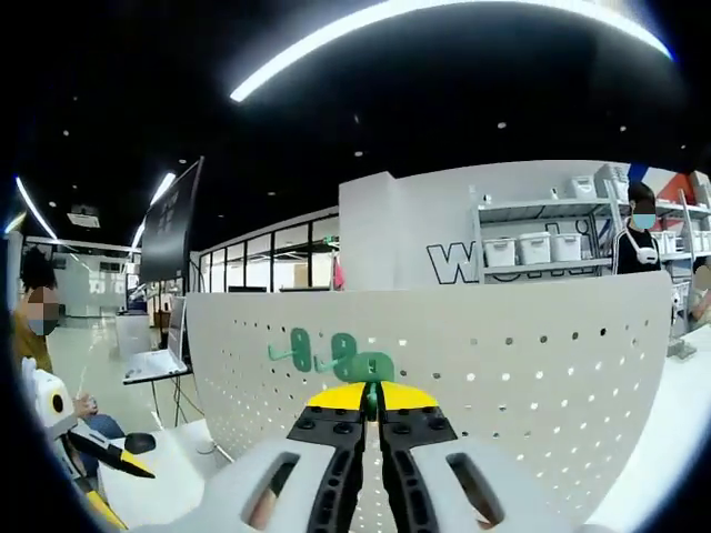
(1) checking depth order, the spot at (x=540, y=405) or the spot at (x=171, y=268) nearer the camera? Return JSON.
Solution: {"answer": "spot at (x=540, y=405)"}
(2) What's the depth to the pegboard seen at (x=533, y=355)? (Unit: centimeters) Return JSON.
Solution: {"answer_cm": 12.5}
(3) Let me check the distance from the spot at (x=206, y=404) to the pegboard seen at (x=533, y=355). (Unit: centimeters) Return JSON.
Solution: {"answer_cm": 56.0}
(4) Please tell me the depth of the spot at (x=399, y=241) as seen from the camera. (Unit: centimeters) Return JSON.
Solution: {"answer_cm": 278.5}
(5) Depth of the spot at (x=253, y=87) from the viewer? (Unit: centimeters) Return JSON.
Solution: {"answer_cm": 117.0}
